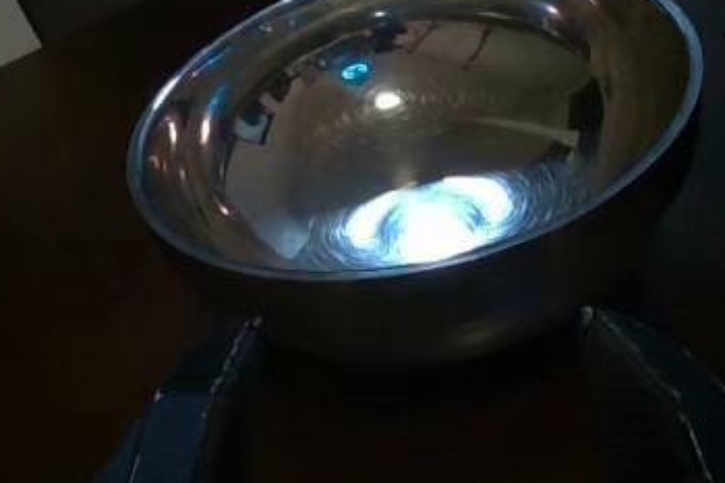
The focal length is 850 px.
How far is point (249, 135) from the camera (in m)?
0.290
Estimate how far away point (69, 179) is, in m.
0.389
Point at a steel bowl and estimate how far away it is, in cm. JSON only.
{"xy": [421, 154], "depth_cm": 29.6}
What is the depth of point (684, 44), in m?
0.225
